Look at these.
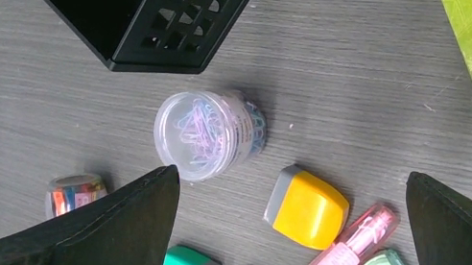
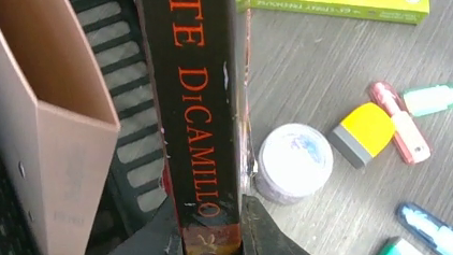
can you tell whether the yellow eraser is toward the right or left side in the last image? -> right
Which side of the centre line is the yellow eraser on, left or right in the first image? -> right
